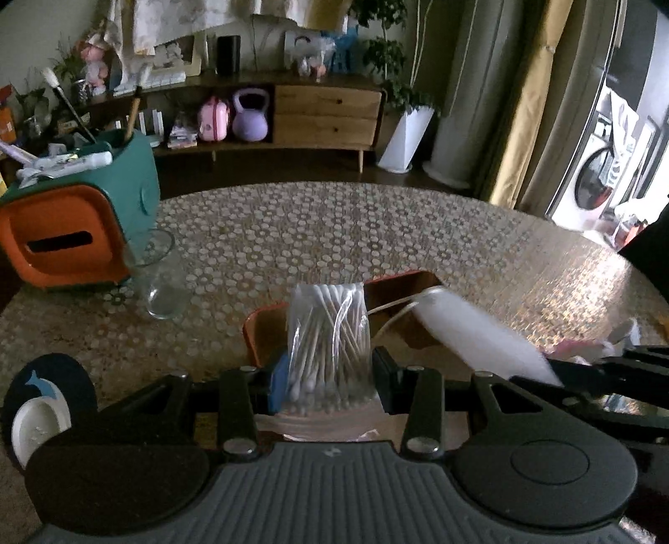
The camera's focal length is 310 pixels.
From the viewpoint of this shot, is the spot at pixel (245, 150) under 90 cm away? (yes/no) no
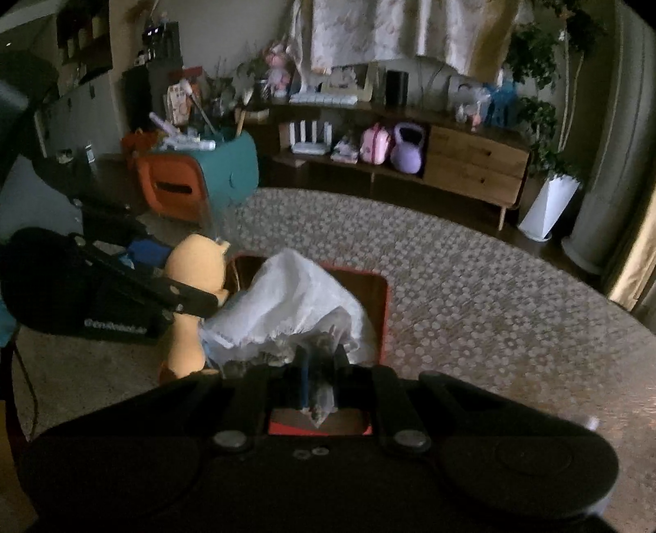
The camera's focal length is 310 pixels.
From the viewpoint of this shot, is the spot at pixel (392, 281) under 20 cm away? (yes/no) no
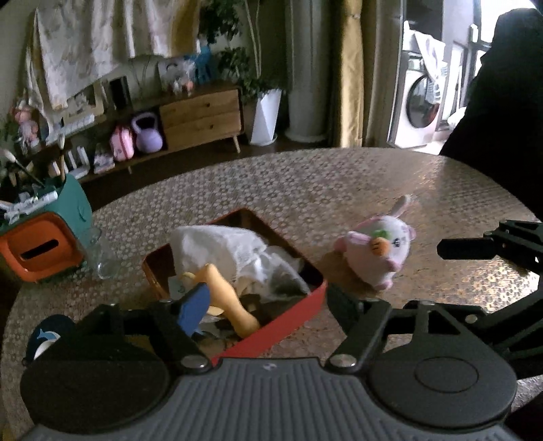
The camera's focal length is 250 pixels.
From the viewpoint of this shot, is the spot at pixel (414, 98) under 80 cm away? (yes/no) no
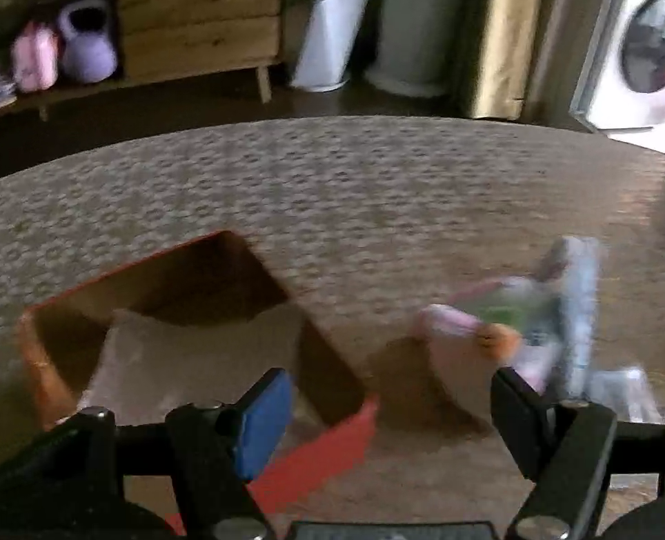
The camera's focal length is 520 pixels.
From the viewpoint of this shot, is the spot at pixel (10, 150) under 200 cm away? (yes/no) yes
